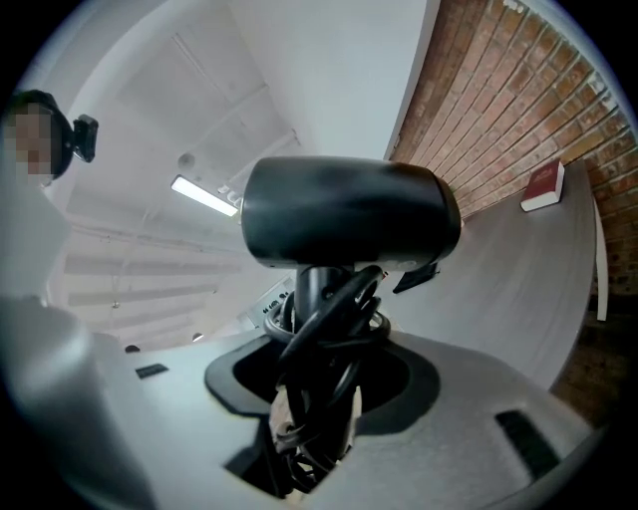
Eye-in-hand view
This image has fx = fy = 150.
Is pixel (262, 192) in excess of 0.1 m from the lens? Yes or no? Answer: no
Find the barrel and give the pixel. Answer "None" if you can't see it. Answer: (349, 215)
